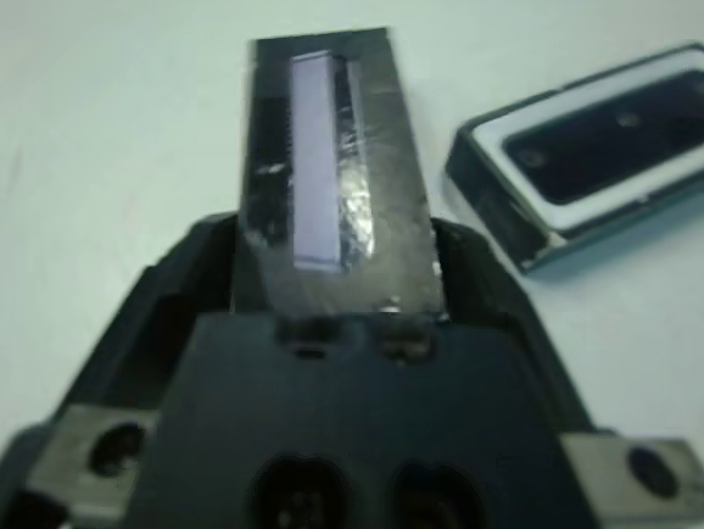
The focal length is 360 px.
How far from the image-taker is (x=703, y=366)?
107 mm

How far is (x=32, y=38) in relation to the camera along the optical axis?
0.587 feet

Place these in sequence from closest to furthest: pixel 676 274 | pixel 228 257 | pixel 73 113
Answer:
pixel 228 257, pixel 676 274, pixel 73 113

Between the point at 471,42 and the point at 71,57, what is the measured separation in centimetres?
19.8

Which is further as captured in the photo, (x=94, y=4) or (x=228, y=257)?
(x=94, y=4)

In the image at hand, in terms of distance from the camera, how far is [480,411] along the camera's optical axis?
4.9 centimetres

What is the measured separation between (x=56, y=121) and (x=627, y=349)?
23.5 centimetres

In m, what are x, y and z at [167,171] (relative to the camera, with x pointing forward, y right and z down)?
(0.138, -0.073, -0.037)

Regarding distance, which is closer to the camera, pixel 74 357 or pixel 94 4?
pixel 74 357

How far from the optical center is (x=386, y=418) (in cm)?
4.7

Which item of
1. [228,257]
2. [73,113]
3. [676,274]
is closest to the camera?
[228,257]

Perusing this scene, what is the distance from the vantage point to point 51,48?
17.4 cm

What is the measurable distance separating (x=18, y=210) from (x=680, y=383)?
0.231 metres

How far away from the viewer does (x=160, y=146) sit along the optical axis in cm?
14.4

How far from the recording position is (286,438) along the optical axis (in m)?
0.043

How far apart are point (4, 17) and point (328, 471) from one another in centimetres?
30.3

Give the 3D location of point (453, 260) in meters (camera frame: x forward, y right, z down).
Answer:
(0.094, 0.026, -0.001)

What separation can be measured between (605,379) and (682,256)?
0.052 meters

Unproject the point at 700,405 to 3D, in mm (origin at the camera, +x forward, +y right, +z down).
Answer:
(103, 97, 39)

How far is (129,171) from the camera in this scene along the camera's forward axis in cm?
13.8

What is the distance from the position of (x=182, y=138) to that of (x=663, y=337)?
18.3cm

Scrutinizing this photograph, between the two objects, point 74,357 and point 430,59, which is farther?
point 430,59

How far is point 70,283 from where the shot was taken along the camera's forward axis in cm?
11.9
